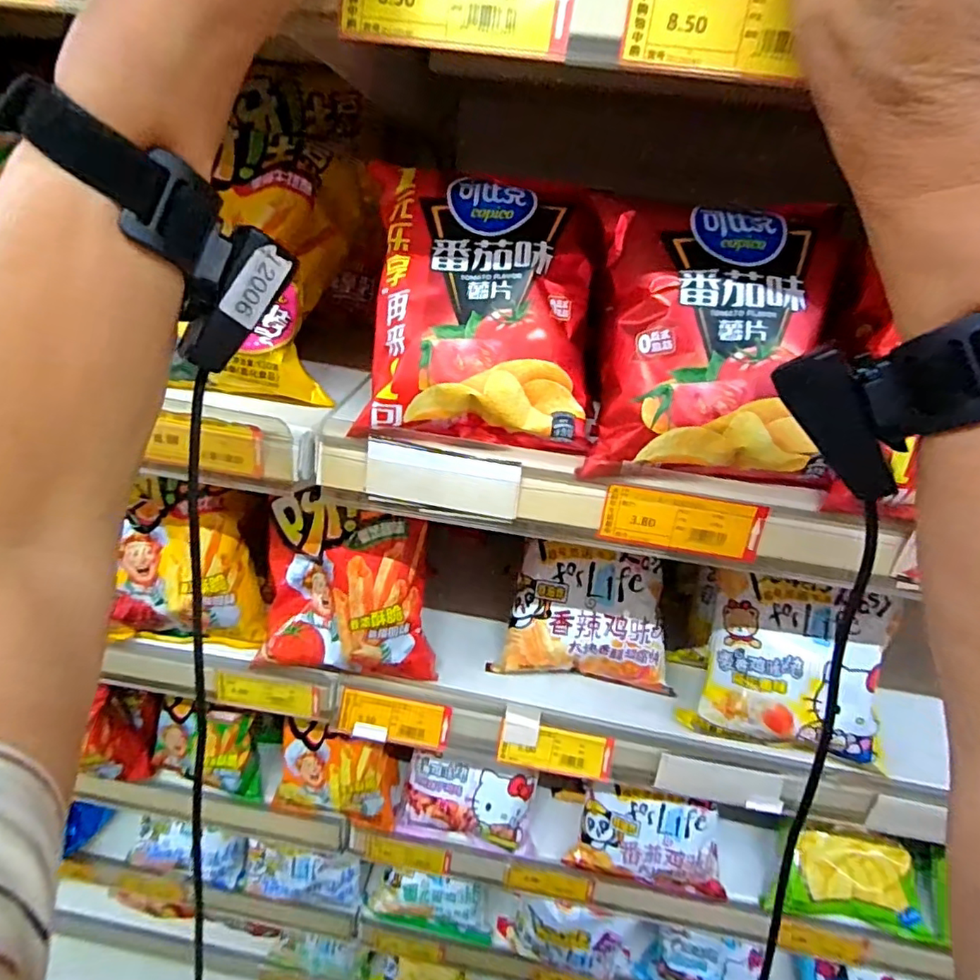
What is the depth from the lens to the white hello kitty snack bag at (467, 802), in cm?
62.4
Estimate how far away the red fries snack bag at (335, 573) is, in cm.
48.8
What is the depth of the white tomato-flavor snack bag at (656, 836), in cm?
59.8
